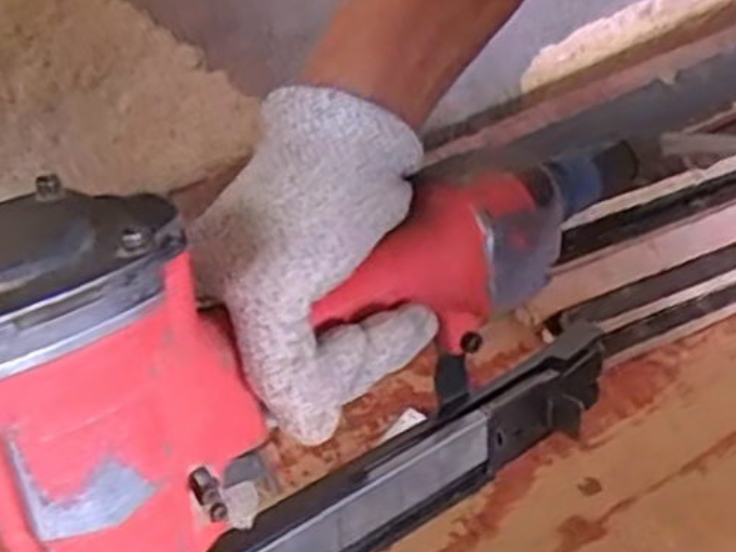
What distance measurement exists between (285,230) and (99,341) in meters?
0.081

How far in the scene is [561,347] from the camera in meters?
0.514

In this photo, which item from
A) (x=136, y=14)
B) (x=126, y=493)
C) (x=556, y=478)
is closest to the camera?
(x=126, y=493)

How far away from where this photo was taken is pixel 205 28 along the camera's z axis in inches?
27.26

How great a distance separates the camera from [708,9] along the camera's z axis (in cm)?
105.1

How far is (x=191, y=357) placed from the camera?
30.5cm

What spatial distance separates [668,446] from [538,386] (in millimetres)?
159

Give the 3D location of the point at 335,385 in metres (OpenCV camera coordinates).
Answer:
(-0.012, 0.039, 0.339)

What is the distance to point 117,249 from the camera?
0.898 ft

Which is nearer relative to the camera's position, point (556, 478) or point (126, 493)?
point (126, 493)

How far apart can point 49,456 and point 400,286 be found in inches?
6.17

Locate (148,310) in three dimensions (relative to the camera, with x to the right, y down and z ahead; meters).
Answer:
(-0.063, 0.010, 0.272)

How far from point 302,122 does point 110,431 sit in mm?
129

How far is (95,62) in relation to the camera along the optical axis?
0.645 meters

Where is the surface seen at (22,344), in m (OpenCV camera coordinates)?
(-0.091, 0.018, 0.247)

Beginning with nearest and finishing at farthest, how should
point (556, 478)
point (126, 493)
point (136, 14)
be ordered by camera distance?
point (126, 493)
point (556, 478)
point (136, 14)

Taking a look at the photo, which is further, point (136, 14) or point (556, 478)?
point (136, 14)

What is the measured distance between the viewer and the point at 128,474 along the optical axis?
0.289 metres

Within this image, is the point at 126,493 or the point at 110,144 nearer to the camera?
the point at 126,493

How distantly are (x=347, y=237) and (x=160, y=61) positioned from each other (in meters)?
0.400

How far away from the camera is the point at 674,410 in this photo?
0.627 m

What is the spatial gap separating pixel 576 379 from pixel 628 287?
184mm

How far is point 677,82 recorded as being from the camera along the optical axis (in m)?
0.907
